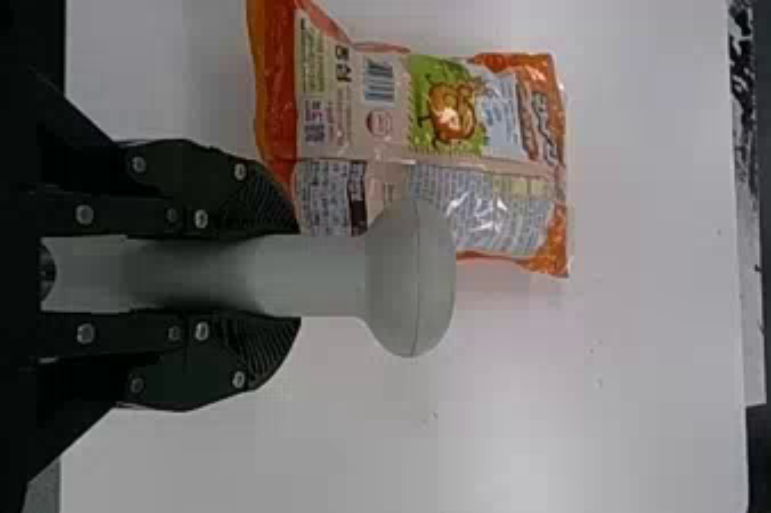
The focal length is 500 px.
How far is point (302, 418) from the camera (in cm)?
31.3
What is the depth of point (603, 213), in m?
0.45
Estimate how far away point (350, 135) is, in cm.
26.9
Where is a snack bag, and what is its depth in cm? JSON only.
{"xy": [391, 124], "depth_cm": 27.6}
